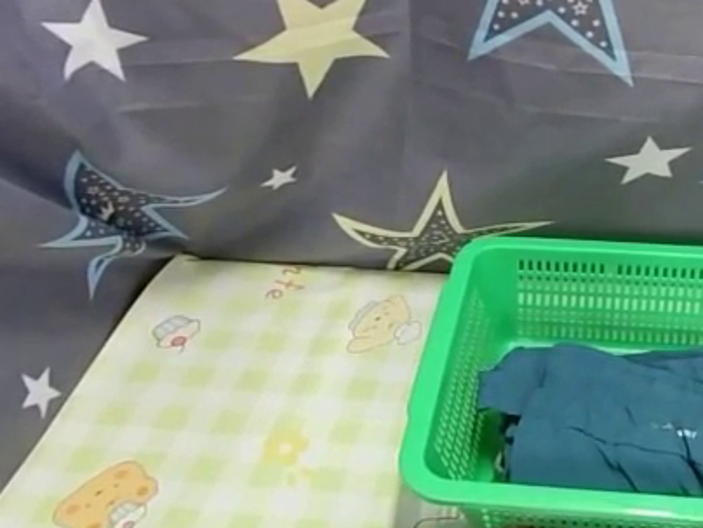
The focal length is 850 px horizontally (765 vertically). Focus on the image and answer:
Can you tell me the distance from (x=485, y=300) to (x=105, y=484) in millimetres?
321

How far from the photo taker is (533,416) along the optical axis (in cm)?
56.6

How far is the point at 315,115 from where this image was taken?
71.0 cm

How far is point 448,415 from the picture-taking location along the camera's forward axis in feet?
1.962

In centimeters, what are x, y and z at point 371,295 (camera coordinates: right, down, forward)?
(2.1, 3.3, 82.1)

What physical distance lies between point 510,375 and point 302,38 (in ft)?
1.020

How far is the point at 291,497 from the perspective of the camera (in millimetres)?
654

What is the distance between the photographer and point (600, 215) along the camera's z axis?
716 millimetres

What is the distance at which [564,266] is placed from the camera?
0.696m

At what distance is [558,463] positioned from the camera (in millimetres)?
545

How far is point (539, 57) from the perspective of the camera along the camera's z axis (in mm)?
584

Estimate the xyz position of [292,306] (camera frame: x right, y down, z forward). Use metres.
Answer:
(-0.051, 0.044, 0.825)

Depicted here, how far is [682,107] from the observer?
57.3 cm

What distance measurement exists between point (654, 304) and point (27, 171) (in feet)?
1.633

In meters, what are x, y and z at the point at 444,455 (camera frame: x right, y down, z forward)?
(0.064, 0.143, 0.577)
